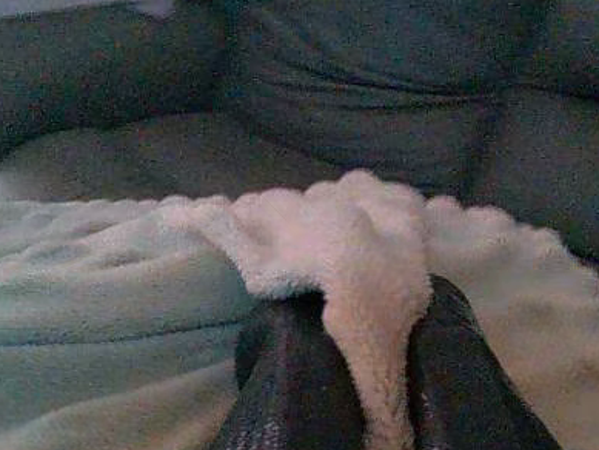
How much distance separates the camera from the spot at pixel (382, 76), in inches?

39.2

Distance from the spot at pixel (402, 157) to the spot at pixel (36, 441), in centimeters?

94.7

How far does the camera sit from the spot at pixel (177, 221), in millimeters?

129

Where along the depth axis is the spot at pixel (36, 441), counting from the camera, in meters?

0.085

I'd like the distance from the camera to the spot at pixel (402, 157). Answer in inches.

39.4

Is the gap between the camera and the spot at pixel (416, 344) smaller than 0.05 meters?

No

